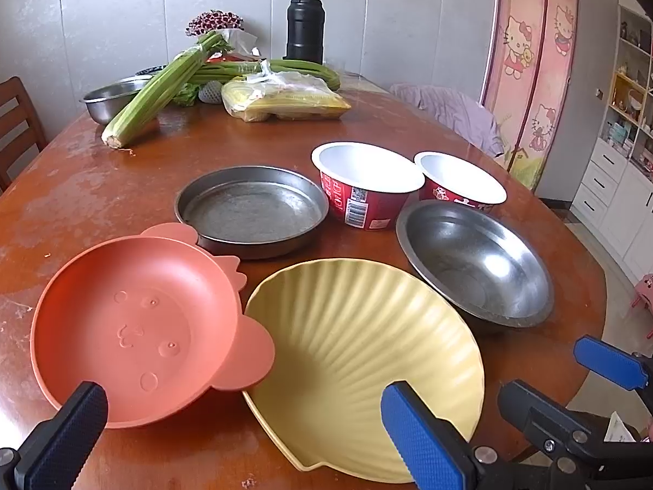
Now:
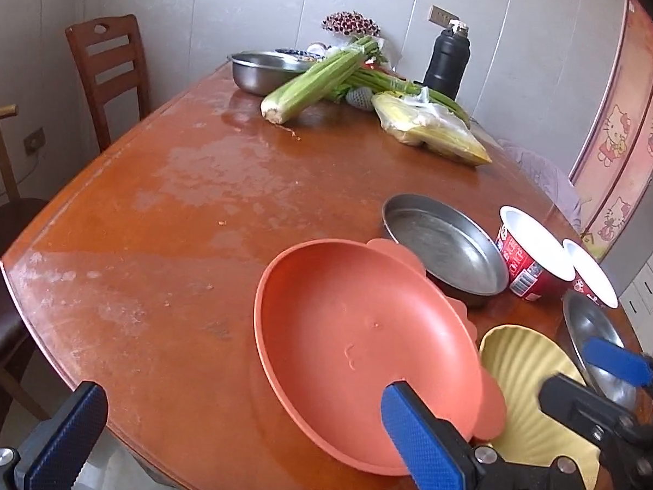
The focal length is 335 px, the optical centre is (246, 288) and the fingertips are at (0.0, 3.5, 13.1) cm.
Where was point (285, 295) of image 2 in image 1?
[69, 303]
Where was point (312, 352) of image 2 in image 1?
[90, 340]
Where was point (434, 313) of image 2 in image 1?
[201, 274]
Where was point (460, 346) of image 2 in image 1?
[221, 297]
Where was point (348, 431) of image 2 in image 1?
[116, 404]
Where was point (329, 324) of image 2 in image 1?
[108, 316]
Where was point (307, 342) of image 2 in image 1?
[86, 333]
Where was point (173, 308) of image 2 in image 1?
[5, 332]
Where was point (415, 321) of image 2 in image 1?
[185, 288]
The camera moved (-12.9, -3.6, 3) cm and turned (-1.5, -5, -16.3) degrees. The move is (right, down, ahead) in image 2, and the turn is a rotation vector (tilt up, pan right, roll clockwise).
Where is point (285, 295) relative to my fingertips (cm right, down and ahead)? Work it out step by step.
In image 1: (69, 303)
Lens distortion: too large to triangulate
Estimated depth ~ 19.8 cm
Right of the camera = (x - centre x) * depth / focal length = (285 - 246) * 19.8 / 335 = 2.3 cm
Down from the camera = (y - centre y) * depth / focal length = (295 - 288) * 19.8 / 335 = 0.4 cm
Offset = (right, down, depth) - fingertips = (2.3, 0.4, 19.8) - (0.0, 3.5, 13.1) = (2.3, -3.1, 6.7) cm
Is that point where the fingertips would close? no
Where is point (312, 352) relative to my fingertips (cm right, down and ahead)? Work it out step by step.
In image 1: (90, 340)
Lens distortion: too large to triangulate
Estimated depth ~ 18.6 cm
Right of the camera ~ 3.8 cm
Down from the camera ~ 3.7 cm
Offset = (right, down, depth) - fingertips = (3.8, 3.7, 18.6) - (0.0, 3.5, 13.1) = (3.8, 0.2, 5.5) cm
Is that point where the fingertips would close? no
